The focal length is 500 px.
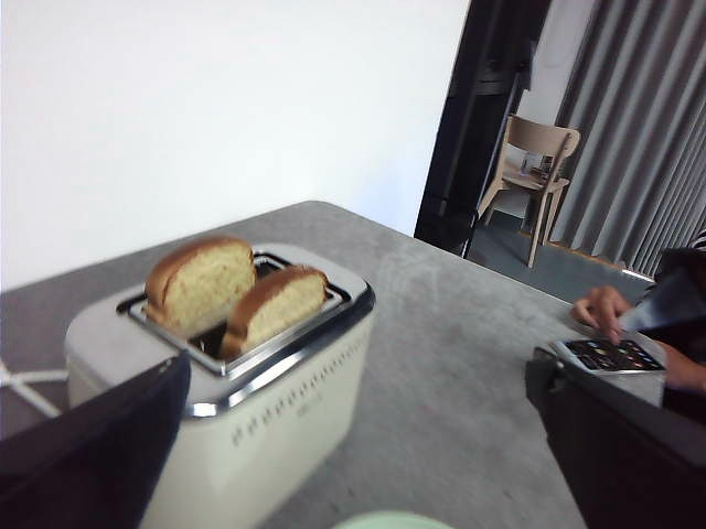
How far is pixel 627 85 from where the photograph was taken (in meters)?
2.853

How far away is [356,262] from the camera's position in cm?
93.6

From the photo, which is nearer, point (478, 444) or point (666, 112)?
point (478, 444)

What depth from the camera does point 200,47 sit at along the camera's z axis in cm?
78.3

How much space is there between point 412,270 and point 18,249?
24.45 inches

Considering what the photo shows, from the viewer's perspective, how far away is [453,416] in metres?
0.612

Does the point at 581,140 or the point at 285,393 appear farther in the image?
the point at 581,140

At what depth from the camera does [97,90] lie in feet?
2.234

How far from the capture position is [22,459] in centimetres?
7.9

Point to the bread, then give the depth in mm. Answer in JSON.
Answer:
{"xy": [202, 283], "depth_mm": 411}

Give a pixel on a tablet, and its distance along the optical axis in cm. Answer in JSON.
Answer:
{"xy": [618, 355], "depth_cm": 79.8}

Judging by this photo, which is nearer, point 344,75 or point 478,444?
point 478,444

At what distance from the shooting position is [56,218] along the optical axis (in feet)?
2.322

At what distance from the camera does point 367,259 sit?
3.145 ft

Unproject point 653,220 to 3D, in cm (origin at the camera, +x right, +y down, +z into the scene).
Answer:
(175.0, -26.6, 301.4)

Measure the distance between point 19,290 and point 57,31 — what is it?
1.139ft

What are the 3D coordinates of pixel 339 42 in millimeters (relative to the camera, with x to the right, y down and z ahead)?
(-45, -463, 1043)

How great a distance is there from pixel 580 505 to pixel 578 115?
10.931ft

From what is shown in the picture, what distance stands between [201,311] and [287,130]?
2.244ft
